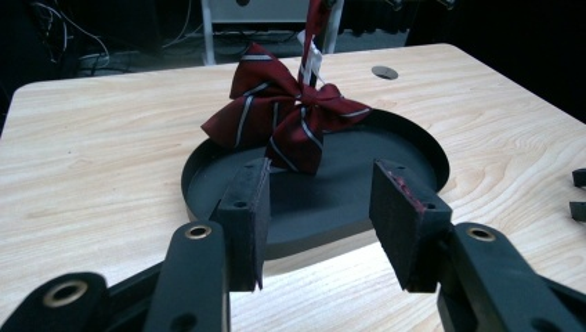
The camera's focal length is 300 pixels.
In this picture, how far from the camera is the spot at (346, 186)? roughly 0.337 meters
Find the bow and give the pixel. (290, 115)
